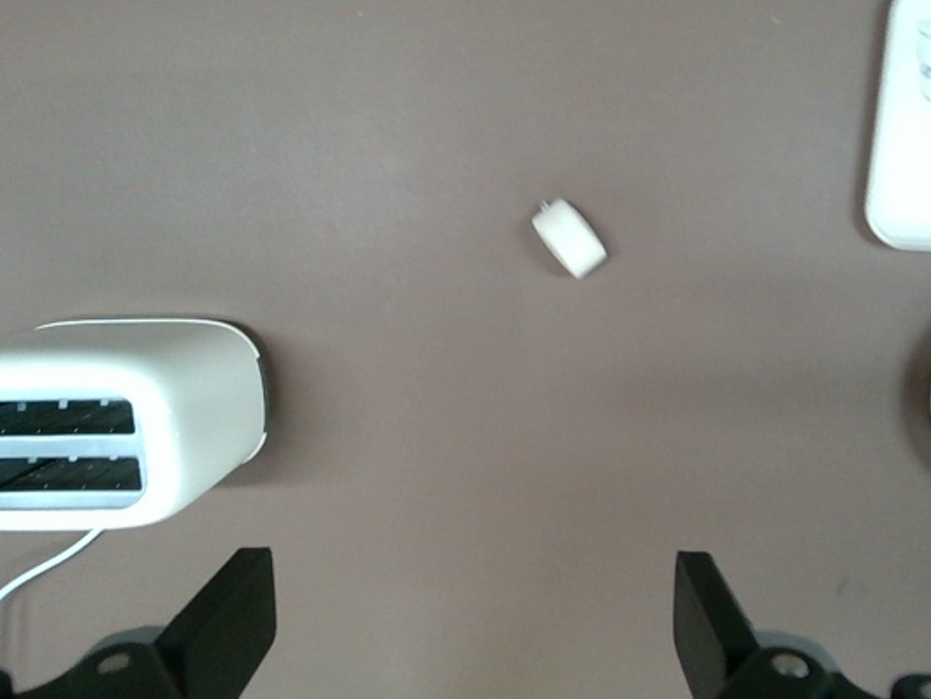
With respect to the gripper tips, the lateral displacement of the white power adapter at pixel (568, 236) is 5 cm to the right.
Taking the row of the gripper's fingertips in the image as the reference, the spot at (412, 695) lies below it.
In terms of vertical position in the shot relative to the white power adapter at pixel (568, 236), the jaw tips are further down.
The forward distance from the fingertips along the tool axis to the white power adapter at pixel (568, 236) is 40 cm.
